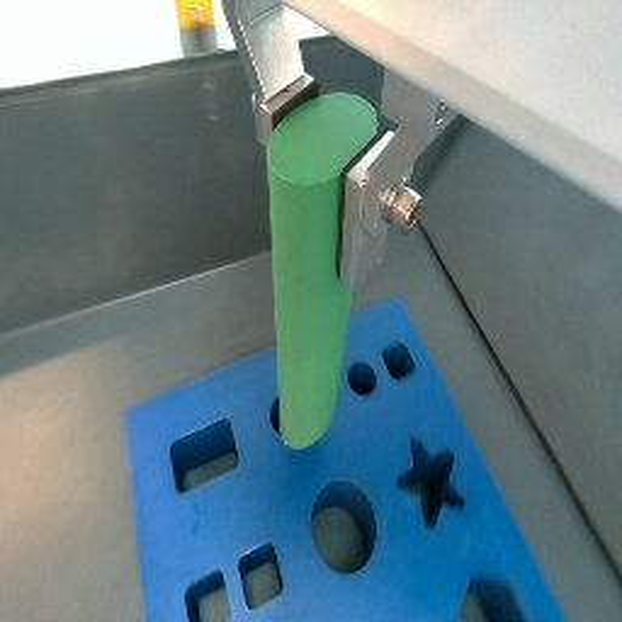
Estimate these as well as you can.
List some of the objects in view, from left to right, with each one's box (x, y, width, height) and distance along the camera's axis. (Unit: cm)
blue shape sorting board: [126, 301, 438, 321], 24.3 cm
yellow and gray object: [224, 0, 228, 447], 11.1 cm

